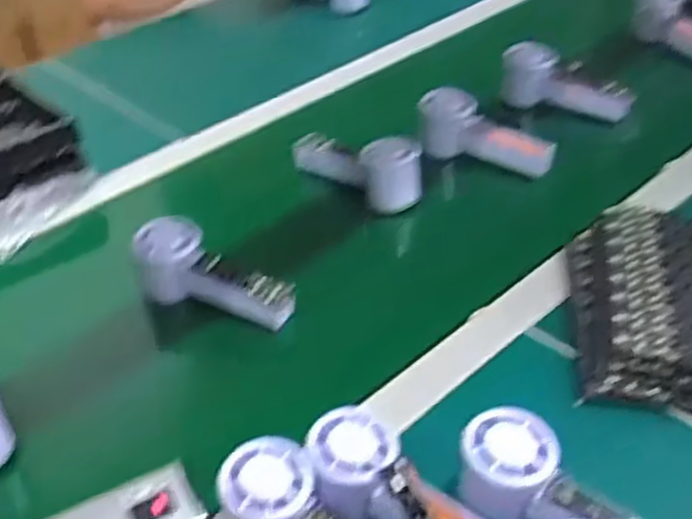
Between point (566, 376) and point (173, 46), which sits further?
point (173, 46)

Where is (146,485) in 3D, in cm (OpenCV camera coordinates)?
(-9.7, 11.0, 38.5)

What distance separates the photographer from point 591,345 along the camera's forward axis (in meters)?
0.636

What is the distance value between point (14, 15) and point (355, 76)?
5.896 feet

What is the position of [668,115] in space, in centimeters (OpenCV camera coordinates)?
(47.5, -21.2, 120.7)

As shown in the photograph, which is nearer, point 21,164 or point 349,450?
point 349,450

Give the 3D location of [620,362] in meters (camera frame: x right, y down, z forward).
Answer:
(0.205, 0.077, 0.609)

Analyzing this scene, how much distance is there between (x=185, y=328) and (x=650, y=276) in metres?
0.431

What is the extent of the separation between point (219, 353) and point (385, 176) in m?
0.250

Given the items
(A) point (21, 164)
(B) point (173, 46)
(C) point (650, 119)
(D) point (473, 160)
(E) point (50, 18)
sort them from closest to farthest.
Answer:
(A) point (21, 164)
(D) point (473, 160)
(C) point (650, 119)
(B) point (173, 46)
(E) point (50, 18)

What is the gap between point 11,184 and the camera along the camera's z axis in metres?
0.821

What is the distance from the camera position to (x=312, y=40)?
1373 millimetres

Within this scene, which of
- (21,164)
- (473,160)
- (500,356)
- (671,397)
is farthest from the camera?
(473,160)

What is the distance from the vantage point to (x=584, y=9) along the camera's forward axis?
5.572 ft

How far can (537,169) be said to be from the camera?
86.8 cm

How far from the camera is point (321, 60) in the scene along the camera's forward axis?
54.00 inches

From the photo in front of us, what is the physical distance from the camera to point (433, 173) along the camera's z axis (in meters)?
0.919

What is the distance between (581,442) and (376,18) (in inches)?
35.92

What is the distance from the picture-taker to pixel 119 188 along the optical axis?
0.879 metres

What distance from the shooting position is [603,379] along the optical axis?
0.613m

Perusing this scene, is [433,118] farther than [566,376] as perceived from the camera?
Yes

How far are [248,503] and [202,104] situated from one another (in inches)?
43.47

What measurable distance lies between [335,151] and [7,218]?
0.352m
